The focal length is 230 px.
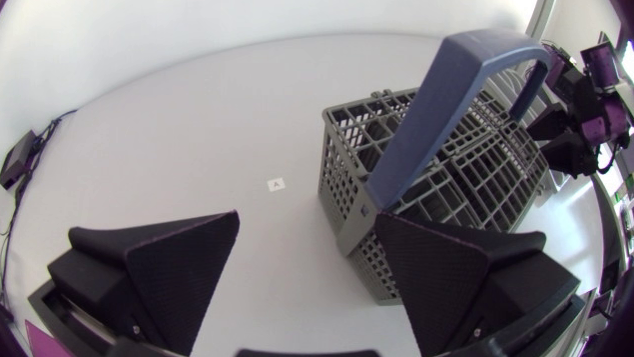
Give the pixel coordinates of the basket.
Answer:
(447, 170)

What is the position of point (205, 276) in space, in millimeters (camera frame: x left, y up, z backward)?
(41, -37, -71)

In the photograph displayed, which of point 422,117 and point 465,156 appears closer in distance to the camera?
point 422,117

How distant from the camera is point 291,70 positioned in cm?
38.5

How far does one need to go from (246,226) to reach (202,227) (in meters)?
0.165

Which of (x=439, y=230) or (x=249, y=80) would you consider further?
(x=249, y=80)

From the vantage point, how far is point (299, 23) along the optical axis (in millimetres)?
455

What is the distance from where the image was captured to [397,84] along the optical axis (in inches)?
15.31

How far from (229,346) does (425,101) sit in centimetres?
24.0

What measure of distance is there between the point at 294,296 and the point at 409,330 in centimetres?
12.5

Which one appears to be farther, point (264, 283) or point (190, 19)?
point (190, 19)

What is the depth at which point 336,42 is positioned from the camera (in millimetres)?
467

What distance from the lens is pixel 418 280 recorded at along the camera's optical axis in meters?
0.070

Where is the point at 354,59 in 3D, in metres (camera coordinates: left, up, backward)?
(-0.083, 0.248, -0.425)

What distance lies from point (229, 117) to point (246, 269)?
21.9 cm

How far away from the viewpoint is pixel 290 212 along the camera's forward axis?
0.241 meters

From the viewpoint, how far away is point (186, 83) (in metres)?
0.357

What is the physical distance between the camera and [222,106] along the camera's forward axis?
0.323 m
